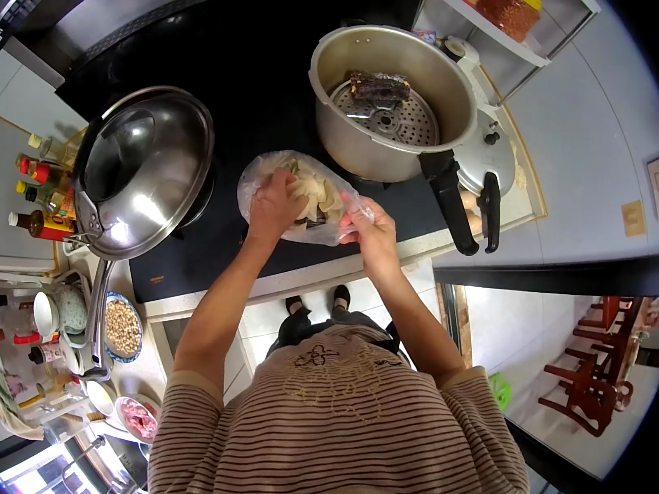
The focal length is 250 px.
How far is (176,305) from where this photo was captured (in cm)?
46.7

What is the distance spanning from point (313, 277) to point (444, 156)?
1.070 ft

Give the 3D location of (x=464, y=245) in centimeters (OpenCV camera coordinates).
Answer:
(18.0, -0.1, 30.4)

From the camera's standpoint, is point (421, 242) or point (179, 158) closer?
point (179, 158)

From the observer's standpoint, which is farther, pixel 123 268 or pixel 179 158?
pixel 123 268

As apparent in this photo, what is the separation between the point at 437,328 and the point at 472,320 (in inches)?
47.62

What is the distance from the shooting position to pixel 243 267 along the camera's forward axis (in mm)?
337

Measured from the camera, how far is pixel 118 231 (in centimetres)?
31.3

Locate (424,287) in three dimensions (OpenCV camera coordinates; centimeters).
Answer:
(52.2, 22.5, 131.5)

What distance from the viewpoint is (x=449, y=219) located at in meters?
0.308

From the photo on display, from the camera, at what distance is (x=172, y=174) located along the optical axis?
1.057 ft

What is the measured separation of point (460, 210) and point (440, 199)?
0.033 metres

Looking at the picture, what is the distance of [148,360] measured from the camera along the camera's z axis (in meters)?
0.449

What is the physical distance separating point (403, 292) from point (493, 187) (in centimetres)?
39.9

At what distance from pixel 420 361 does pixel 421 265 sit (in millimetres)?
1039

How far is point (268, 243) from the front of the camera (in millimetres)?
354

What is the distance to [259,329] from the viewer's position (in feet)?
4.007

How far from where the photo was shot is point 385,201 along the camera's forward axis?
51.5 cm

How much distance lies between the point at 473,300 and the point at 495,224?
0.952 meters

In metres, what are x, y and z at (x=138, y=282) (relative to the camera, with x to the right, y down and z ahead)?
(-0.425, 0.086, 0.450)
